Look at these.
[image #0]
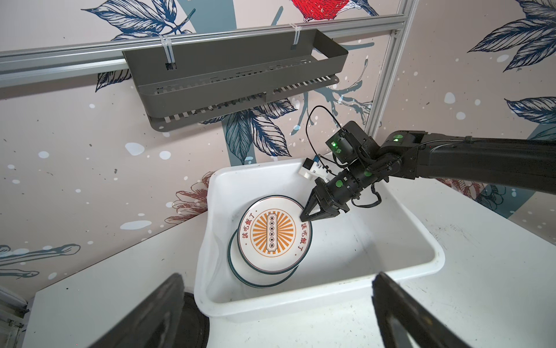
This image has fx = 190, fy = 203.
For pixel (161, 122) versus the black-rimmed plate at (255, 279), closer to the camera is pixel (161, 122).
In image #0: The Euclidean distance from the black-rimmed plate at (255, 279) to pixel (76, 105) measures 462 mm.
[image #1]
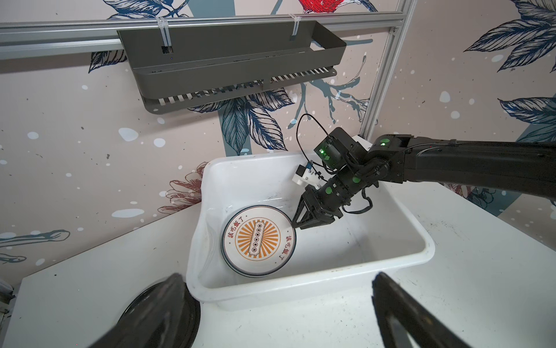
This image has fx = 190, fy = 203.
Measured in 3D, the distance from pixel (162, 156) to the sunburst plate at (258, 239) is 307 mm.
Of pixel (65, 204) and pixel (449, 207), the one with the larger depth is pixel (449, 207).
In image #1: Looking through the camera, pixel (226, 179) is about 521 mm away.
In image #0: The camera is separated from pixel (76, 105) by 346 mm.
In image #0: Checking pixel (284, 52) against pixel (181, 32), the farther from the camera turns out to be pixel (284, 52).
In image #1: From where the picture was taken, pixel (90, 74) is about 345 mm away.
